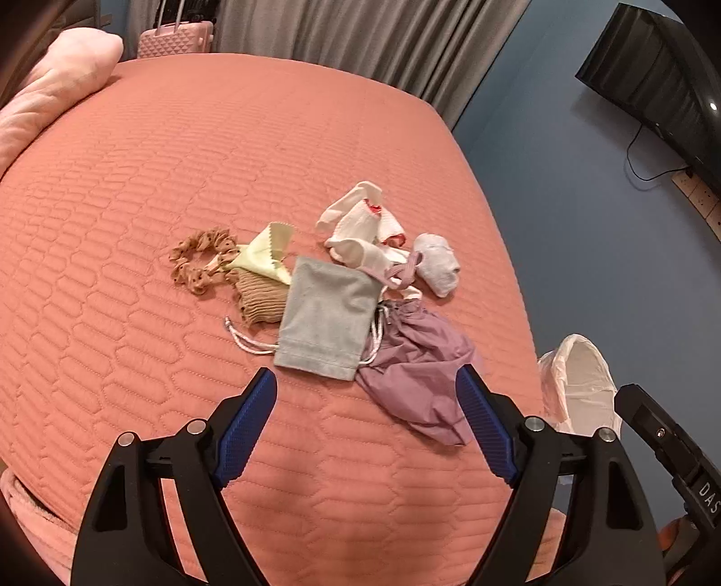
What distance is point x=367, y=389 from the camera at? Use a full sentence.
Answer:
The depth of point x=367, y=389 is 23 cm.
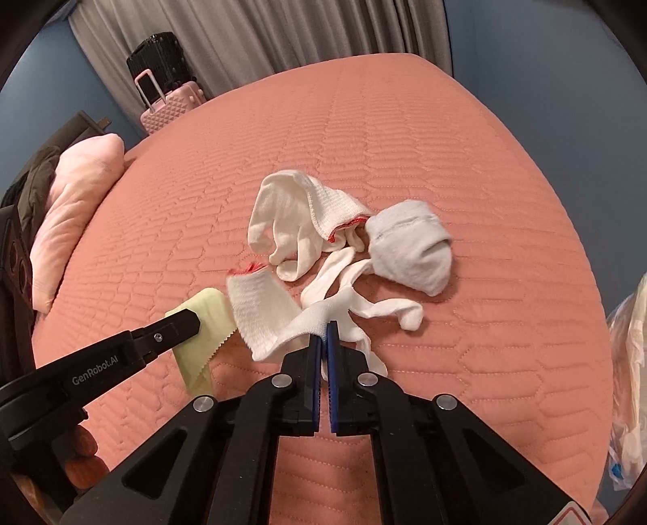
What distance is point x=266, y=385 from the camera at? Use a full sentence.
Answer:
The depth of point x=266, y=385 is 7 cm.
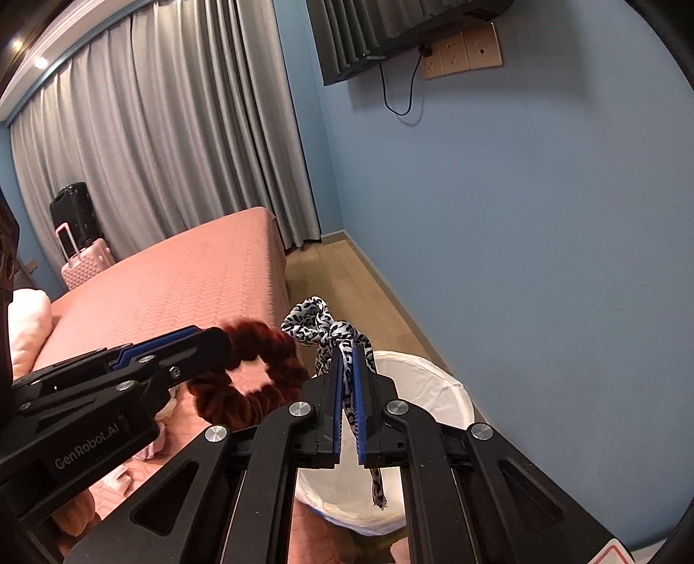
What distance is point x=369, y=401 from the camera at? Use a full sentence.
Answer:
The depth of point x=369, y=401 is 8 cm.
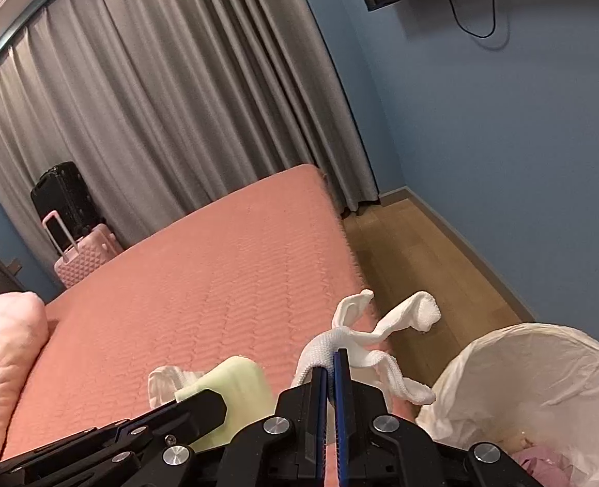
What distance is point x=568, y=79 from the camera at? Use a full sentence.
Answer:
The depth of point x=568, y=79 is 35 cm.
